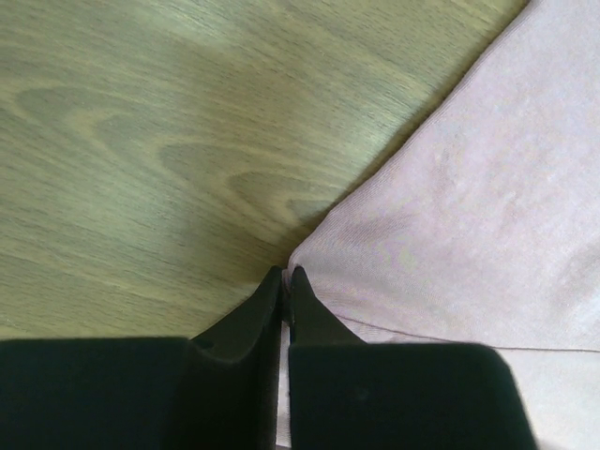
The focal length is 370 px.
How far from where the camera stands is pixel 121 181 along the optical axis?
0.130 metres

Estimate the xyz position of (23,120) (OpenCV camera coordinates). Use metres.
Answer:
(-0.091, -0.036, 0.118)

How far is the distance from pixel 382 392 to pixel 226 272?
0.409 ft

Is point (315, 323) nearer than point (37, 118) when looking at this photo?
Yes

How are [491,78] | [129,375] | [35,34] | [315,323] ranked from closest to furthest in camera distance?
[129,375] < [315,323] < [35,34] < [491,78]

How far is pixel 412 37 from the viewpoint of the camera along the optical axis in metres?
0.128

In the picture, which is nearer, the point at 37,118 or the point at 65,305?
the point at 37,118

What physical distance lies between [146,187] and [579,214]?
0.590ft

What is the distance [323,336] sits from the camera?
0.080 m

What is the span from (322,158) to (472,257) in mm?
79

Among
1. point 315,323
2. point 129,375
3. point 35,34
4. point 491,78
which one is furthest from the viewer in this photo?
point 491,78

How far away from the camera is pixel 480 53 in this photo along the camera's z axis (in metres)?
0.133

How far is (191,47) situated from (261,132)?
0.035 metres

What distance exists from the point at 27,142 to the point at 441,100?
0.478ft

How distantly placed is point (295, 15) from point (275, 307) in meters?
0.093

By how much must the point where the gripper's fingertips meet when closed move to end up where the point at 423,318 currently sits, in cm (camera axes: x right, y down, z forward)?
(6.1, 2.4, 1.9)

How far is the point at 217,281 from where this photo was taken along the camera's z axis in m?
0.150

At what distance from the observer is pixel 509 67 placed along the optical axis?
133 millimetres

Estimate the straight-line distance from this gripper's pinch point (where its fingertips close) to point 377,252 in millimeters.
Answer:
37

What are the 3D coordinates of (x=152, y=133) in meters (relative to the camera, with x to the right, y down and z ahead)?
(-0.052, -0.033, 0.125)

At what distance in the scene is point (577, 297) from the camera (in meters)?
0.179

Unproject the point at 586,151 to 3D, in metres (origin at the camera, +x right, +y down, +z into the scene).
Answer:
(0.116, -0.032, 0.148)

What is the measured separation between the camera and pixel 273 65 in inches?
4.87

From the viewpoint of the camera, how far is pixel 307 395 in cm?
3.1

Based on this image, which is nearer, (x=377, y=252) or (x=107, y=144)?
(x=107, y=144)

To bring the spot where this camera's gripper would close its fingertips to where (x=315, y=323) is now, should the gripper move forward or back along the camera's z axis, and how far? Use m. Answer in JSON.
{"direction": "back", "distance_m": 0.063}

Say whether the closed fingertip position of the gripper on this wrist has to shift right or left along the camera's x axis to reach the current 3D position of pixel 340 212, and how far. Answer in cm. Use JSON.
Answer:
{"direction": "right", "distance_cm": 2.1}
